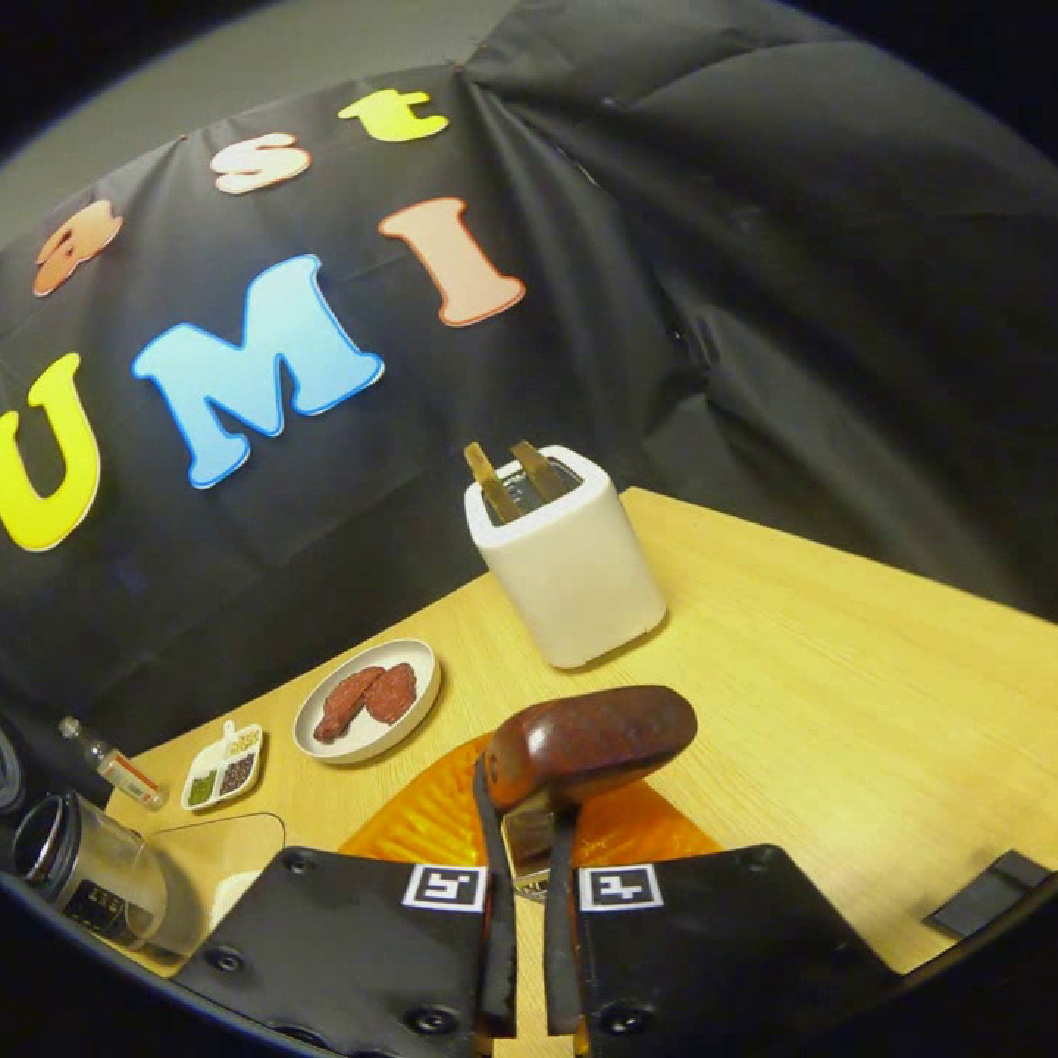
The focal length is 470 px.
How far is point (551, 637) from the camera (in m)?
0.392
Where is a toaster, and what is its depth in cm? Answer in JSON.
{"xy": [566, 576], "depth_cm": 36.2}
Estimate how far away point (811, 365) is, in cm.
58.1
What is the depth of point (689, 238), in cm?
59.9
